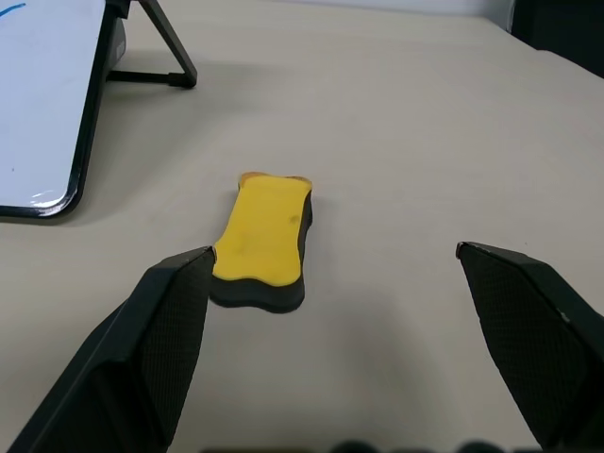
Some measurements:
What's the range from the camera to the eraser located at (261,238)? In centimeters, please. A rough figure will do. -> 16 cm
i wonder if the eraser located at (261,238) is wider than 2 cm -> yes
